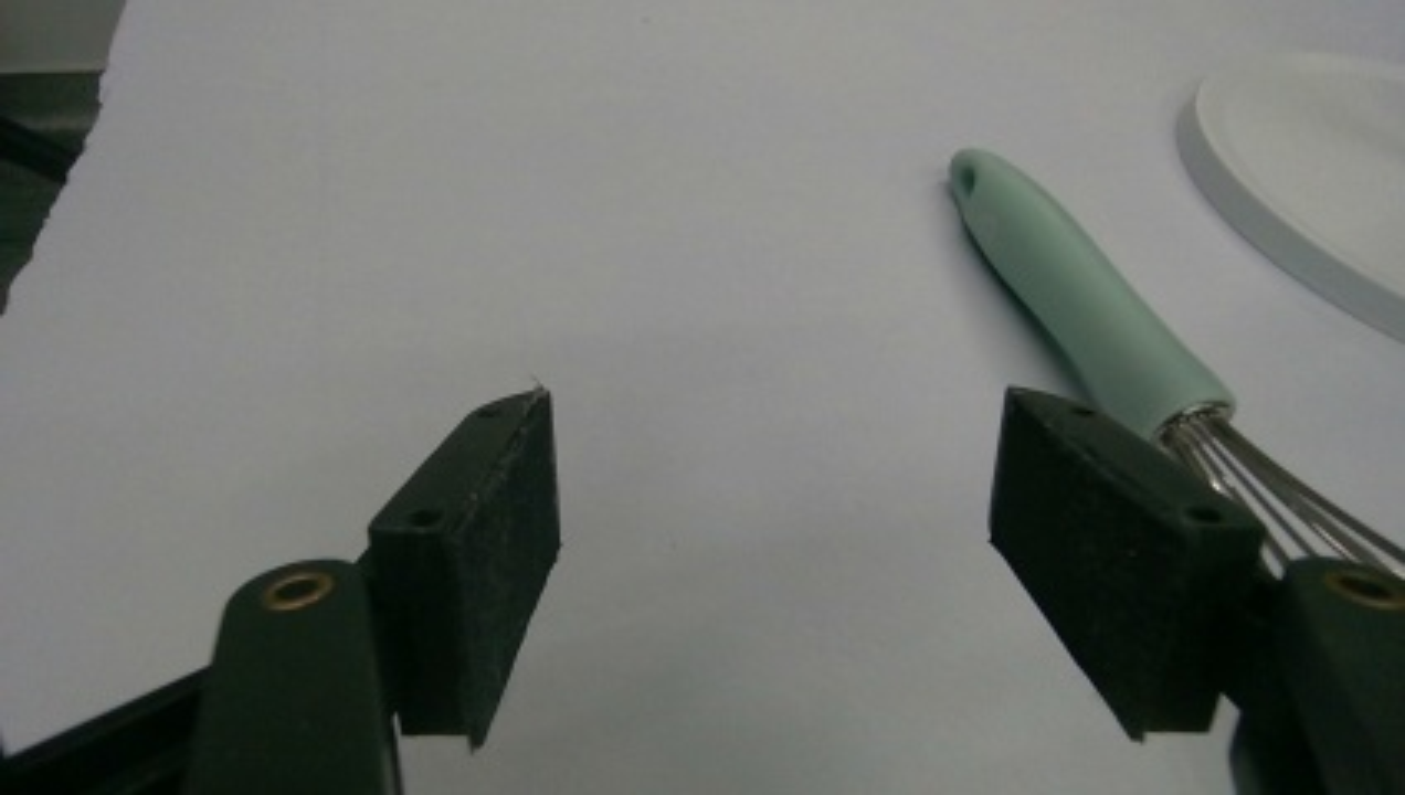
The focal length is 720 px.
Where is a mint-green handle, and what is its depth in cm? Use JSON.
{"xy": [1148, 382], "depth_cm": 16.4}
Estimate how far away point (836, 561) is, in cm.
15.4
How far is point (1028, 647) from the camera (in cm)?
14.6
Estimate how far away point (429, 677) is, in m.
0.07
